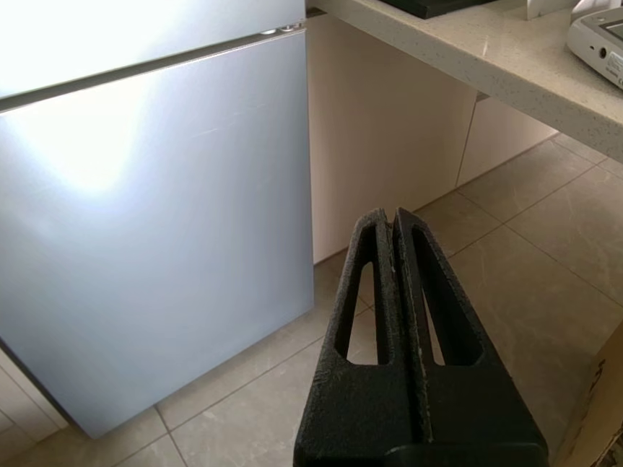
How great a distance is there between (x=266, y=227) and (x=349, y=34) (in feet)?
1.428

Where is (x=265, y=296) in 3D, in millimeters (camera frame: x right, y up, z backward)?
(-112, -153, -1144)

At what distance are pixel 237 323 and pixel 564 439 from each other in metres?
0.820

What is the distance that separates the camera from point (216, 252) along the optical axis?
0.963 m

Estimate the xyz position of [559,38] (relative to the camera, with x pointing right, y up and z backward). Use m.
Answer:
(0.344, 0.271, -0.616)

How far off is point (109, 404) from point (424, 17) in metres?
0.989

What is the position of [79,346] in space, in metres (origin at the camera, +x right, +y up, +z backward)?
(-0.431, -0.210, -0.894)

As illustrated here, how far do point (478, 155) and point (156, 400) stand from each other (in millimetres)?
1220

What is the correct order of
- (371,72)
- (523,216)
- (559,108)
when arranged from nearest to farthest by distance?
(559,108) < (371,72) < (523,216)

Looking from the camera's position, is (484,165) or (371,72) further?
(484,165)

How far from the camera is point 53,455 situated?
1.097m

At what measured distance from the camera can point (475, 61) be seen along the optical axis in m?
0.581

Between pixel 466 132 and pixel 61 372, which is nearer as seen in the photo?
pixel 61 372

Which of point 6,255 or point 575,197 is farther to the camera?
point 575,197

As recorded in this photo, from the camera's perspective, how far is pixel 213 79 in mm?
745

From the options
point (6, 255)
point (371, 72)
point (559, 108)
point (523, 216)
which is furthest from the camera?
point (523, 216)

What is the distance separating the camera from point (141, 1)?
0.624 meters

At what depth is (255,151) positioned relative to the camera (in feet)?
2.867

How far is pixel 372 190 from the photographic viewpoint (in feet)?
4.277

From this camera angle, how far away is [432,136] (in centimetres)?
132.4

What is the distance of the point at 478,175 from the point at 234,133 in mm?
1075

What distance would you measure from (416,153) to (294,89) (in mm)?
582

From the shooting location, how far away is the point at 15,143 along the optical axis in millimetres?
635
